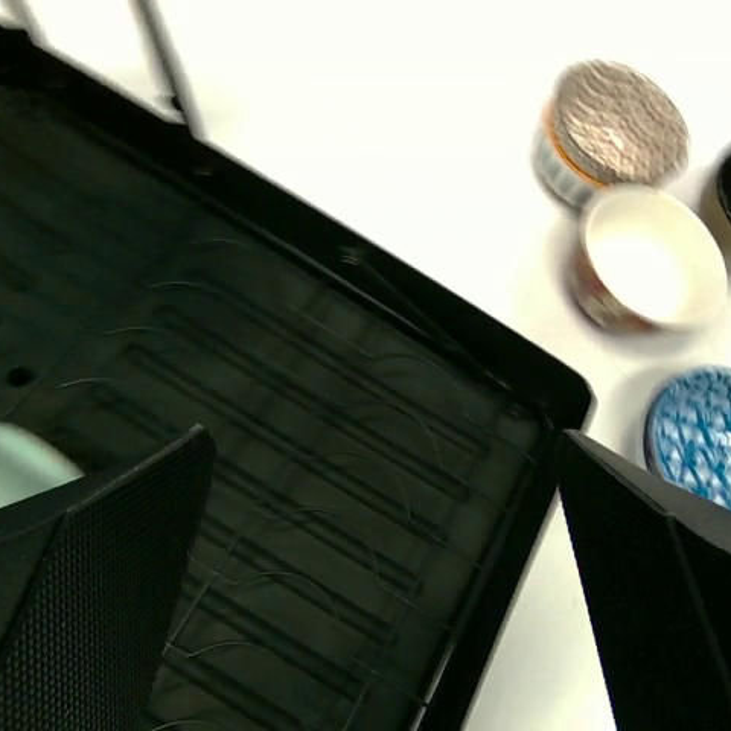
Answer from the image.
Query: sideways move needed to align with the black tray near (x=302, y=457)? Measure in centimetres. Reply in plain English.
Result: The off-center distance of the black tray near (x=302, y=457) from the gripper centerline is 5.5 centimetres to the left.
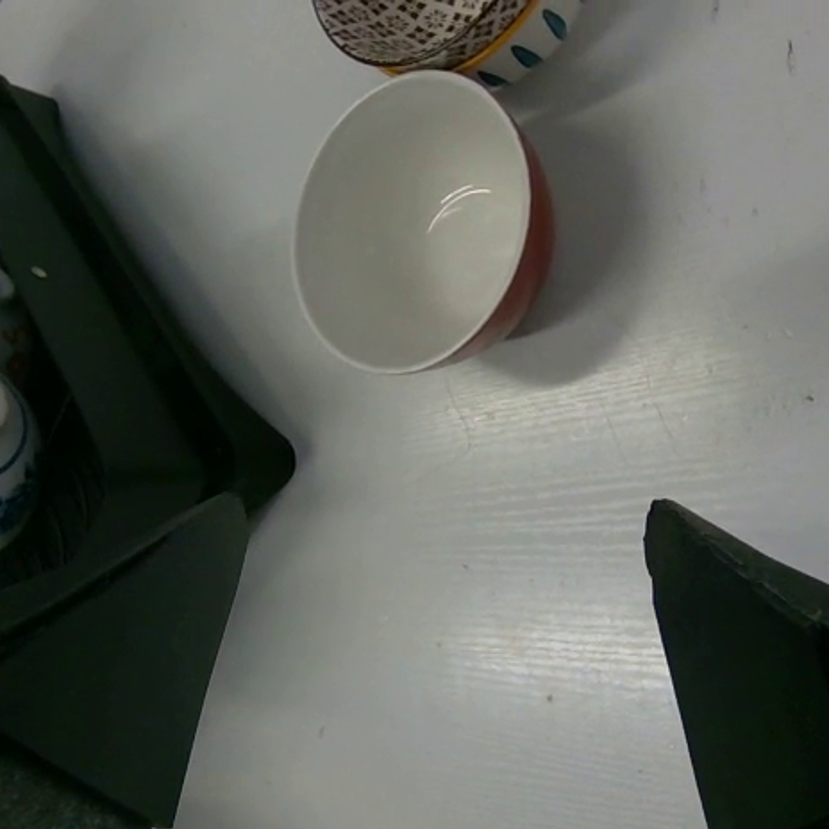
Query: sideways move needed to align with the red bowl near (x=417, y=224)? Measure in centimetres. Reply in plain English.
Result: The off-center distance of the red bowl near (x=417, y=224) from the gripper centerline is 1.9 centimetres to the left.
